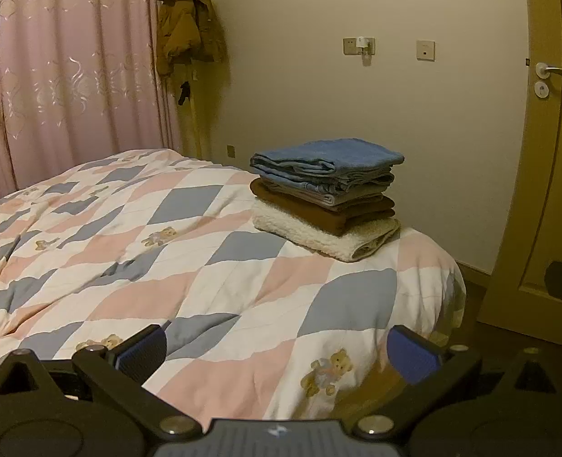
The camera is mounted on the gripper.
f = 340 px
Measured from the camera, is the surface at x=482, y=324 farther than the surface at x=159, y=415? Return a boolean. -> true
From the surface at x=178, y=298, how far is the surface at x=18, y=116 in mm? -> Just about 1758 millimeters.
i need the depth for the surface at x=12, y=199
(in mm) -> I'd estimate 1023 millimeters.
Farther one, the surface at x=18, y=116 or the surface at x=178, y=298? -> Looks like the surface at x=18, y=116.
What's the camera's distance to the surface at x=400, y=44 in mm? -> 1324 millimeters or so.
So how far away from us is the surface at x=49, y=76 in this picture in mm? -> Around 1481 millimeters.
